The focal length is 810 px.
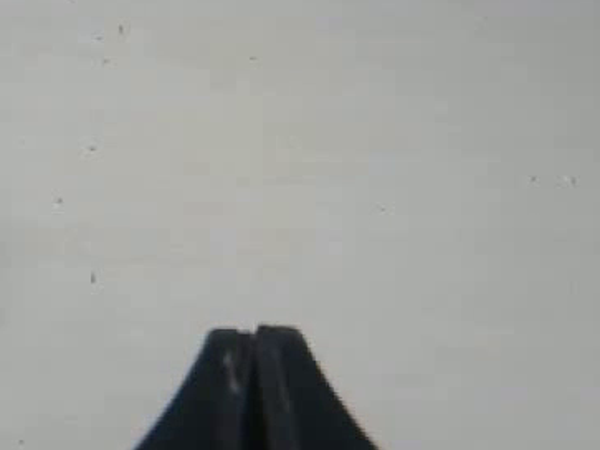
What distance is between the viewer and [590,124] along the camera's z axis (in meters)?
0.445

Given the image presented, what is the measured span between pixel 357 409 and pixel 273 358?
209 millimetres

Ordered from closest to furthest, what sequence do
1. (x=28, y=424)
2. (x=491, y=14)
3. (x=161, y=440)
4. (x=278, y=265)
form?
(x=161, y=440), (x=28, y=424), (x=278, y=265), (x=491, y=14)

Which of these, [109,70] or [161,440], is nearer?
[161,440]

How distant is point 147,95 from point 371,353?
0.200 m

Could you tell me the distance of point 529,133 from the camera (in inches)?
17.19

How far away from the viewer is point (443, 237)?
1.234 feet

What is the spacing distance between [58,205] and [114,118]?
0.233 feet

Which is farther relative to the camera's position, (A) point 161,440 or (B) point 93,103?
(B) point 93,103

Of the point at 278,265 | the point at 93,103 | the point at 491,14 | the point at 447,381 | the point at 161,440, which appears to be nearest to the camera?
the point at 161,440

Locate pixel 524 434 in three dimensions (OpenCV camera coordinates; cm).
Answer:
(8.1, 7.5, 30.6)

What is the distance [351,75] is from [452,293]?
0.545 ft

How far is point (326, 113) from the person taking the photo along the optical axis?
1.440 ft

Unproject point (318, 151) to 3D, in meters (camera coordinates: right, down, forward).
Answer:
(0.009, -0.038, 0.414)

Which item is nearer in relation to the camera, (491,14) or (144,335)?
(144,335)

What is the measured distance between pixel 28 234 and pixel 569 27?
1.167ft

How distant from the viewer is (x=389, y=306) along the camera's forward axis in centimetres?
34.4

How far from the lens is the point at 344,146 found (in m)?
0.419

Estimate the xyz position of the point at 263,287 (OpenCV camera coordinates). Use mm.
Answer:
(-15, 26, 346)

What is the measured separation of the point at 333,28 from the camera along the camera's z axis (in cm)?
50.3

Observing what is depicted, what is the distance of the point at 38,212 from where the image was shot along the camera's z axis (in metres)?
0.370

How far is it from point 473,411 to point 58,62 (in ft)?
0.979

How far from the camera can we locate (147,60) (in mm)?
466
